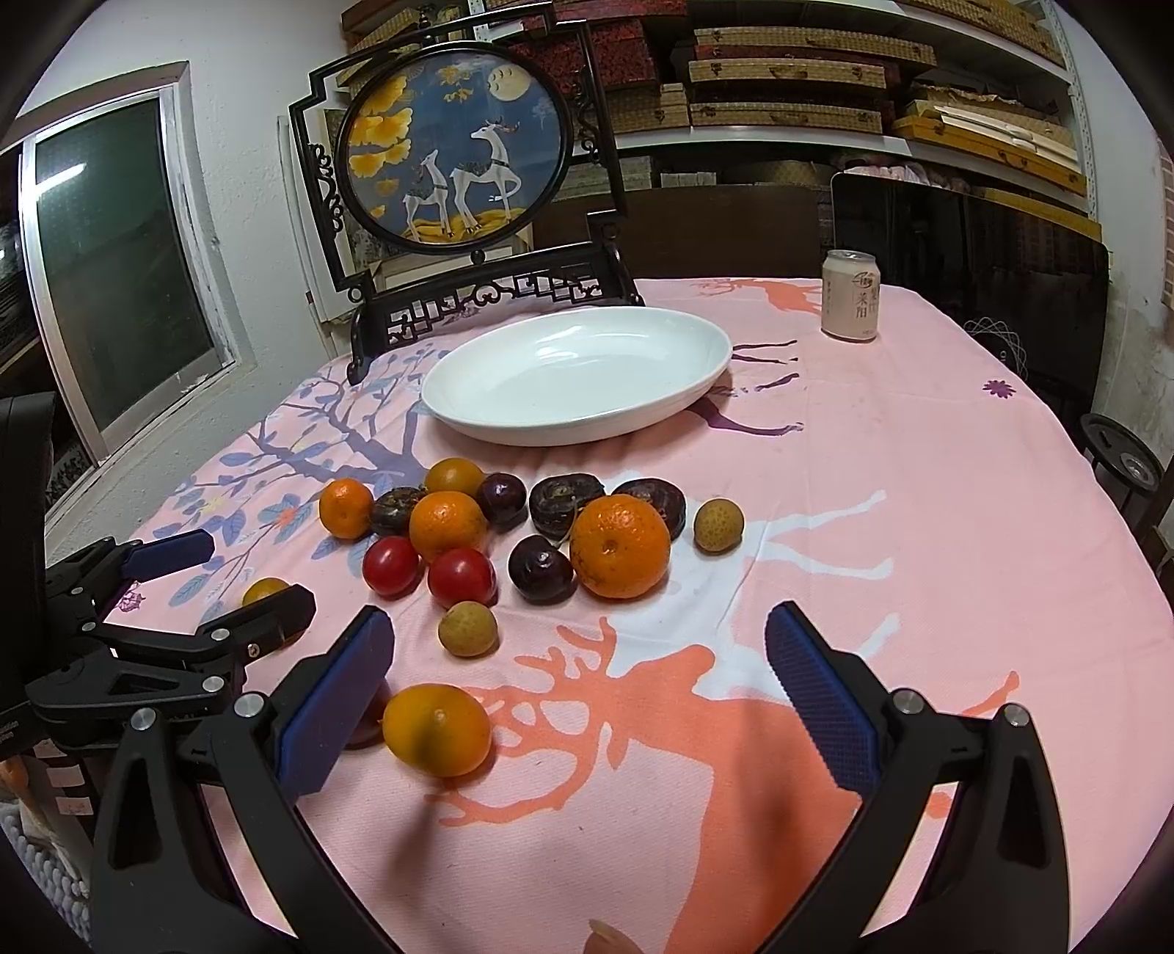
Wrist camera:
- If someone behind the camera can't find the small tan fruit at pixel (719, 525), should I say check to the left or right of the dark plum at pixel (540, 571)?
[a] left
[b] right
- b
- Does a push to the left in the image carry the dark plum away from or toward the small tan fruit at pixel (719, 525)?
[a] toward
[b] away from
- b
